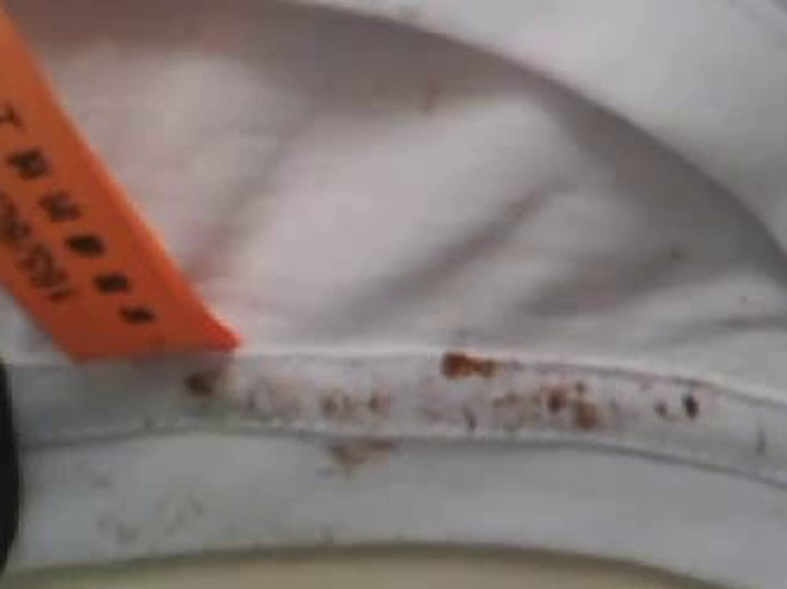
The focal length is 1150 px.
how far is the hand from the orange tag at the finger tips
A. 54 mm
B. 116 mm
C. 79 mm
A
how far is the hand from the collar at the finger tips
4 mm.
